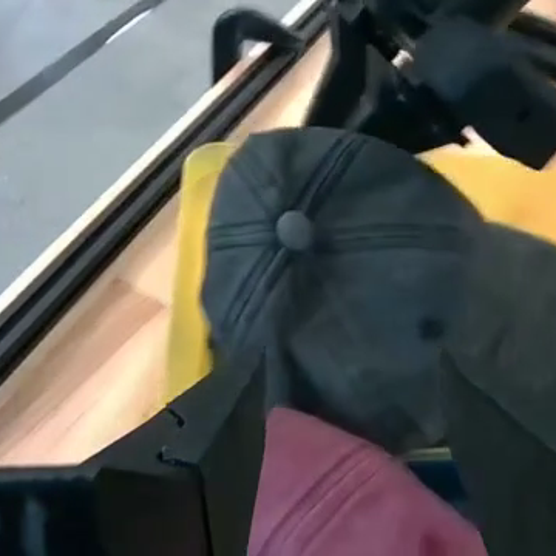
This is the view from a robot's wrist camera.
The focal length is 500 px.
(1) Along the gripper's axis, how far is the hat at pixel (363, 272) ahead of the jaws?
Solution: That'd be 91 mm.
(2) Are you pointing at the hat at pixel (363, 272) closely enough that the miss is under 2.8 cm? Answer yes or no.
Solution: Yes
